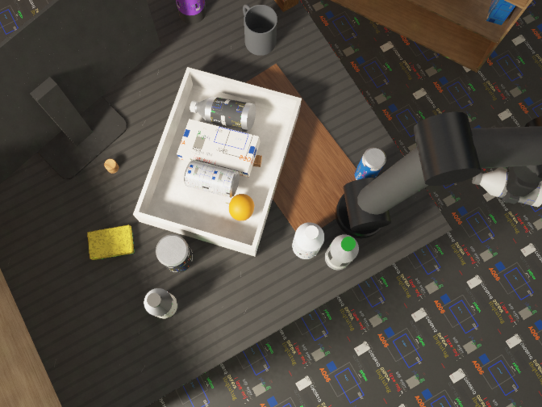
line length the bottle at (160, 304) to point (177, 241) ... 0.5 feet
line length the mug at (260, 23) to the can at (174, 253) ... 2.2 feet
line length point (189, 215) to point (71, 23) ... 1.7 feet
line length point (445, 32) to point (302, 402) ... 5.4 feet
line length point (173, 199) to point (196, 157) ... 0.4 feet
